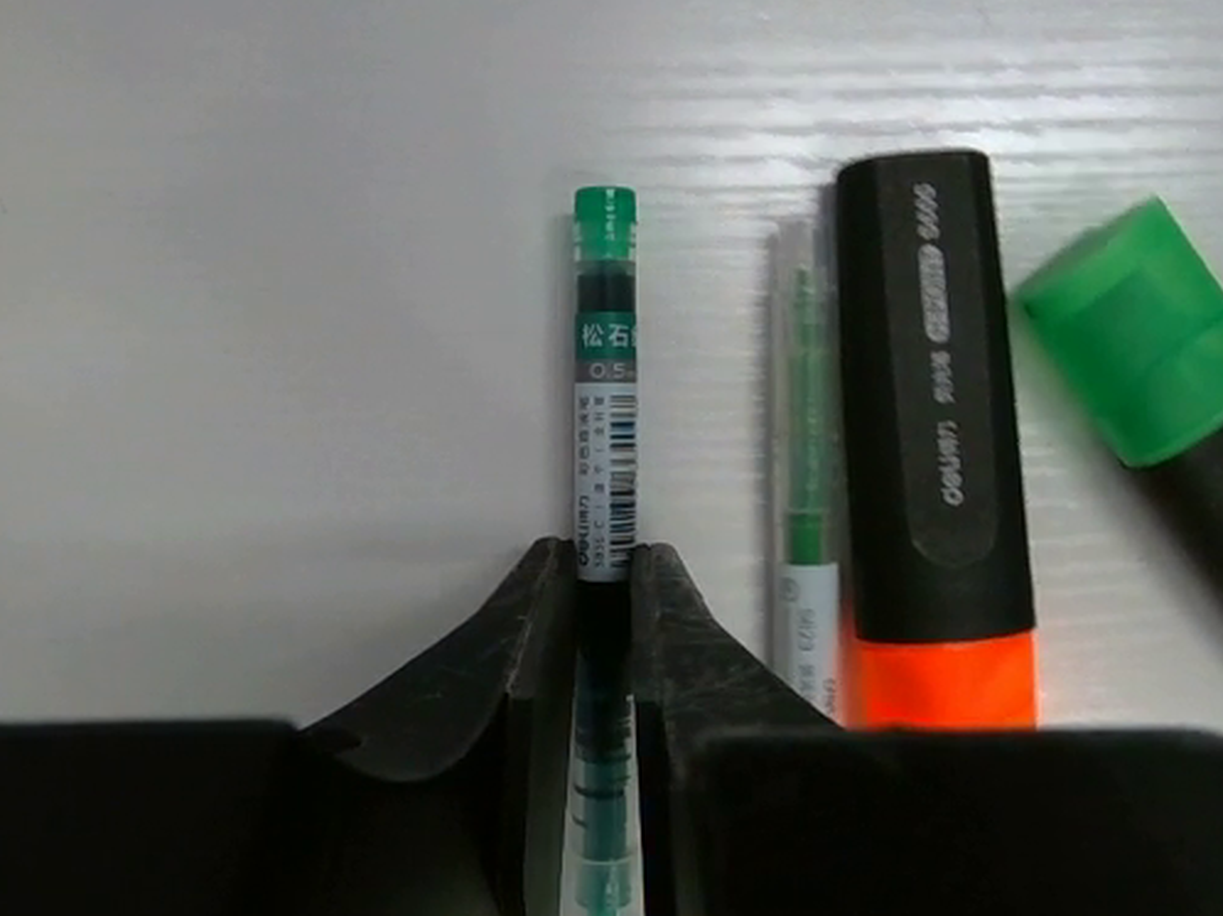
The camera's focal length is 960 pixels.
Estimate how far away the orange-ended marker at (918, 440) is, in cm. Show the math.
True size ≈ 2.5 cm
Edge pixels: (846, 442), (1018, 438)
Apparent size = √((1018 − 846)² + (442 − 438)²) = 172 px
Depth = focal length × true size ÷ apparent size = 960 × 2.5 ÷ 172 = 14.0 cm
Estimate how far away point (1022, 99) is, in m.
0.151
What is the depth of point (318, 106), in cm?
14.8
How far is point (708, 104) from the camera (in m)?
0.150
